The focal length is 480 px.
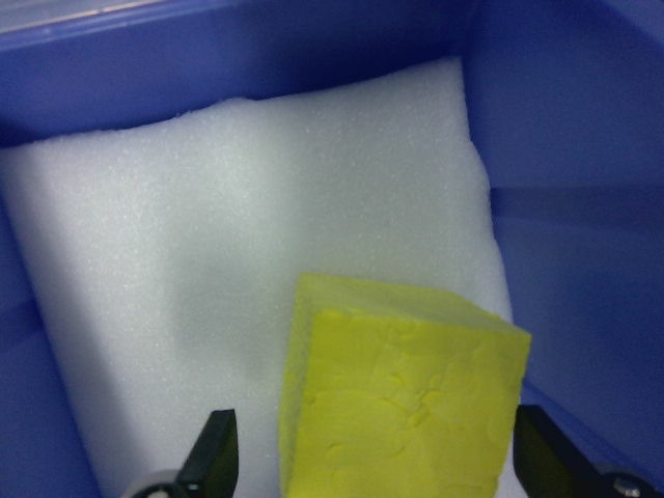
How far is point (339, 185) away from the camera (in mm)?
190

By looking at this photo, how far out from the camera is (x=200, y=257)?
0.187 metres

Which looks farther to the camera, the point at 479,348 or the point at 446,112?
the point at 446,112

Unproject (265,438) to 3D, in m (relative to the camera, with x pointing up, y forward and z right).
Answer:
(-0.077, 0.196, -0.029)

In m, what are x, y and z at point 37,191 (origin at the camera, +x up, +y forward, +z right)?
(0.022, 0.177, -0.110)

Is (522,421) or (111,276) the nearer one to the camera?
(522,421)

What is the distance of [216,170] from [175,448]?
11.1 cm

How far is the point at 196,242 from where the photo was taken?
18.6 cm

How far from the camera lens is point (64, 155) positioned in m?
0.178

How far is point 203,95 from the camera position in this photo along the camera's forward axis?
177mm

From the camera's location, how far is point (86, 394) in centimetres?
18.6

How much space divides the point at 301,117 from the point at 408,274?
0.076 meters

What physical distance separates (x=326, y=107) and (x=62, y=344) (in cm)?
13.6

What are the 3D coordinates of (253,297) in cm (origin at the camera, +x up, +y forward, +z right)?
(-1.9, 19.2, -3.3)

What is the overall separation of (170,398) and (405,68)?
16.1 centimetres

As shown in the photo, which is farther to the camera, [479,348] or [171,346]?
[171,346]

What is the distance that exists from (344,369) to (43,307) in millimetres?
120

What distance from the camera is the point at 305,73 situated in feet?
0.585

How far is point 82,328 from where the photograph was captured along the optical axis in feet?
0.605

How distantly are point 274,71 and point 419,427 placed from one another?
13.0cm

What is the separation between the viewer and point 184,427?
19.1cm
